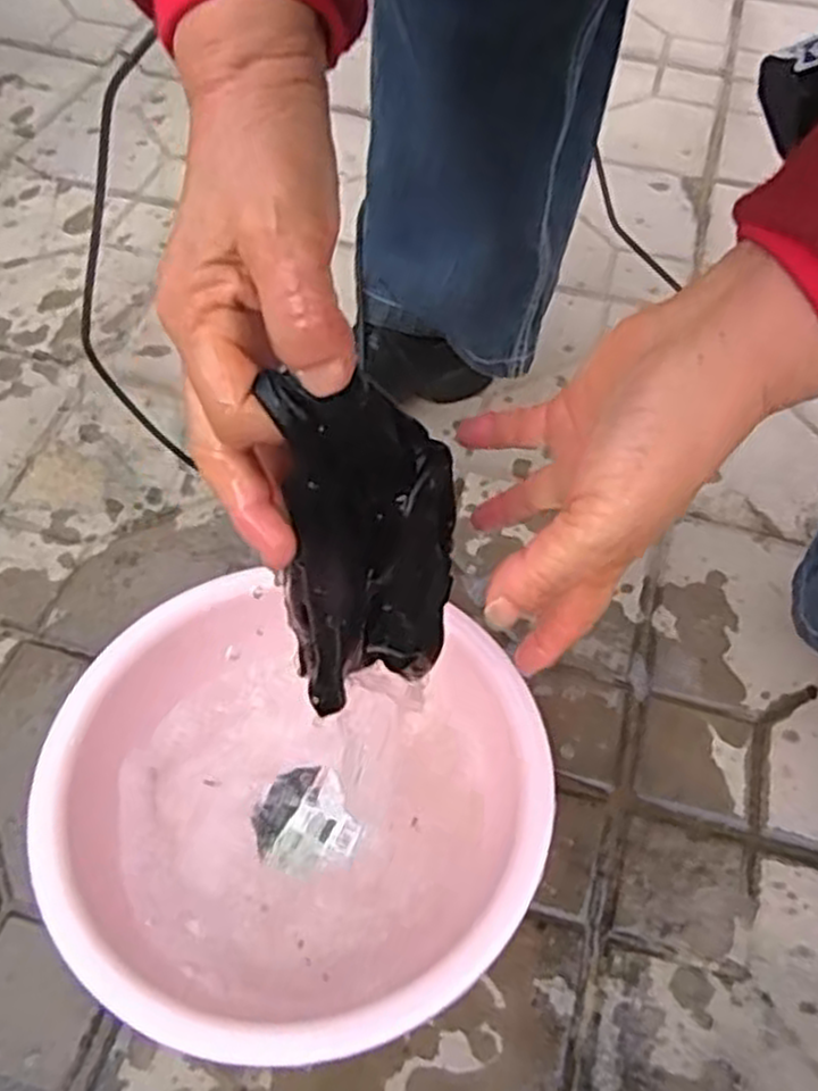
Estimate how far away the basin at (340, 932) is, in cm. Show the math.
Edges: (25, 819), (555, 815)
Physical size ≈ 30.8 cm
Apparent size = √((555 − 25)² + (819 − 815)²) = 530 px
Focal length ≈ 880 px
Distance = focal length × physical size ÷ apparent size = 880 × 30.8 ÷ 530 = 51.1 cm
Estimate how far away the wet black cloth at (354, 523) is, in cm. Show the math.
Edges: (276, 369), (329, 716)
Physical size ≈ 12.9 cm
Apparent size = √((329 − 276)² + (716 − 369)²) = 351 px
Distance = focal length × physical size ÷ apparent size = 880 × 12.9 ÷ 351 = 32.3 cm
